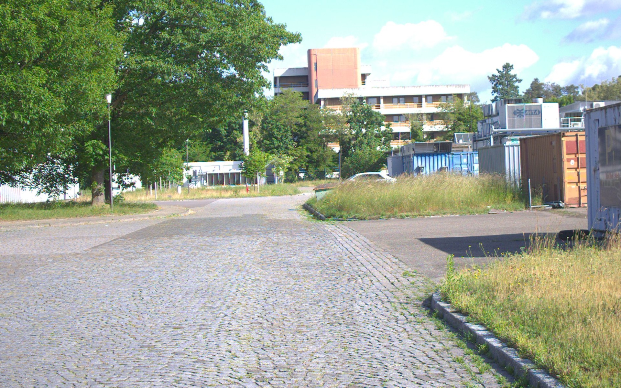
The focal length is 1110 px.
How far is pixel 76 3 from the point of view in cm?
3912

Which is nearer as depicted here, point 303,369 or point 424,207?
point 303,369

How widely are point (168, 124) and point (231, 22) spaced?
31.3 feet

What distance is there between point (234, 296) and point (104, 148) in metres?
39.8

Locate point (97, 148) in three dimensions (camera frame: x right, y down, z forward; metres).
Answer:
(-9.98, -1.95, 52.38)

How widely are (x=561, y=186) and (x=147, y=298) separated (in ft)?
90.1

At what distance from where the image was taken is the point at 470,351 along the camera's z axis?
972 centimetres

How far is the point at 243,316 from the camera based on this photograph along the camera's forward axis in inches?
471

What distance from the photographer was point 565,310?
9.59 metres

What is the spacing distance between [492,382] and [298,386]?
1465 millimetres

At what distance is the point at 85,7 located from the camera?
41044 mm

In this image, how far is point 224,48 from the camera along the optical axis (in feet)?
167

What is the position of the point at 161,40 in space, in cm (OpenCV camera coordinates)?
(-720, -728, 5429)

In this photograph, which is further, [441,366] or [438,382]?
[441,366]

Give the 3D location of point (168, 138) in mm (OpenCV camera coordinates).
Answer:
(-7243, -2678, 57513)

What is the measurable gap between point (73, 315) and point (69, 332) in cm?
155

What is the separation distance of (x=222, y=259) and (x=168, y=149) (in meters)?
38.4

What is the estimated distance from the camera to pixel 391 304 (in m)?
13.3

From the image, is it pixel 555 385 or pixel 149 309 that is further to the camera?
pixel 149 309

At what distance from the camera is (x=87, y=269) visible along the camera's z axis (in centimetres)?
1857

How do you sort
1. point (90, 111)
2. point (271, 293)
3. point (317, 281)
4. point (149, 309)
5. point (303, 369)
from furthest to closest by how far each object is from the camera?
point (90, 111) → point (317, 281) → point (271, 293) → point (149, 309) → point (303, 369)

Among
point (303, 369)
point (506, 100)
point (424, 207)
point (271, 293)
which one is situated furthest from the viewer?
point (506, 100)

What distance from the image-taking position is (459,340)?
34.0 ft
